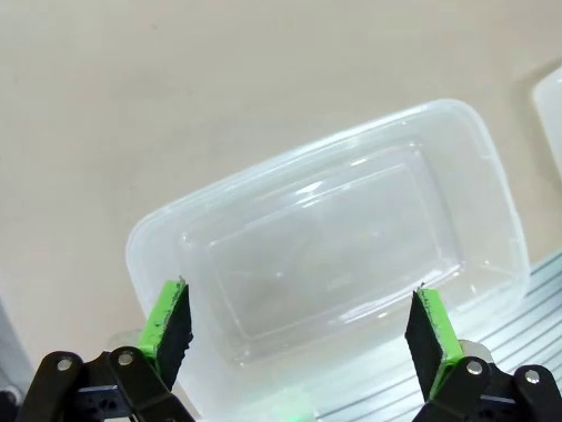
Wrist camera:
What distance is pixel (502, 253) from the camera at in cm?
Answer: ~42.4 cm.
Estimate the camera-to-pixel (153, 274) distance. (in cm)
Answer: ~41.7 cm.
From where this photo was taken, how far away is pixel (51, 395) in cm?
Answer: ~7.9 cm.
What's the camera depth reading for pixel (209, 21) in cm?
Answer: ~40.8 cm.
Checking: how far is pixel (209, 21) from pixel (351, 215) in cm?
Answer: ~26.4 cm.
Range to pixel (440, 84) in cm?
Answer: ~41.4 cm.
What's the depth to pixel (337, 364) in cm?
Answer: ~42.6 cm.
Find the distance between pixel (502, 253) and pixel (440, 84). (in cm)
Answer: ~20.9 cm.
